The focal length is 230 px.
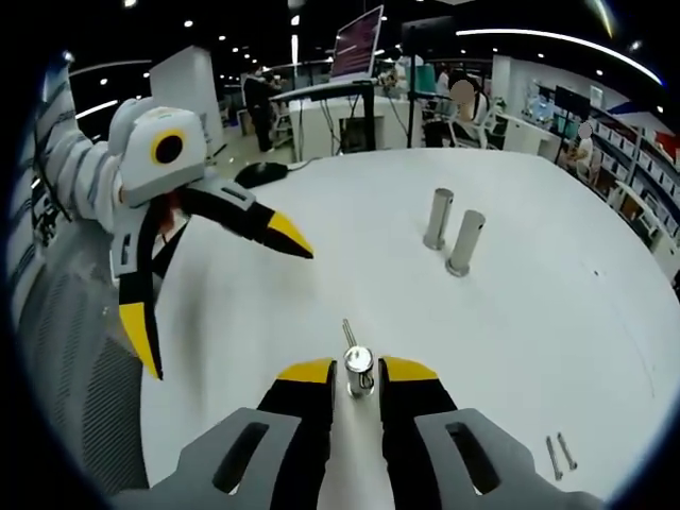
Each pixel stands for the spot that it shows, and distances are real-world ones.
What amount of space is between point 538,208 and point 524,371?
326 mm

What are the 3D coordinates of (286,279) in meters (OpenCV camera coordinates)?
(-0.063, 0.020, 0.215)

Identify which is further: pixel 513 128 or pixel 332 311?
pixel 513 128

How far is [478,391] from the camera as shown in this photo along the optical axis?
125mm

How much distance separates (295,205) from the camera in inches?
12.53

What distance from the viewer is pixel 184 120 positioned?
9.9cm

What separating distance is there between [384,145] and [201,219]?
1.866 meters

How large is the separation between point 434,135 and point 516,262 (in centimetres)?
216.8

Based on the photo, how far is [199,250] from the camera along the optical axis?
0.259m

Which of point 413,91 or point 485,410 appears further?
point 413,91

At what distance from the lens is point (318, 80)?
3.409 m

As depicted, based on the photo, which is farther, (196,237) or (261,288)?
(196,237)

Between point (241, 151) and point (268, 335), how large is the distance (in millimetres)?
4037

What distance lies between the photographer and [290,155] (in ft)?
8.780

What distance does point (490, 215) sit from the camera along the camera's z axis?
284mm

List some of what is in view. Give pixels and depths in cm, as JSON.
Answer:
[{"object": "thin cotter pin", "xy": [349, 330], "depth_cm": 17.3}]

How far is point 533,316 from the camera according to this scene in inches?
6.36

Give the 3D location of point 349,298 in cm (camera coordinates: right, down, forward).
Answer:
(-0.2, 3.4, 19.7)
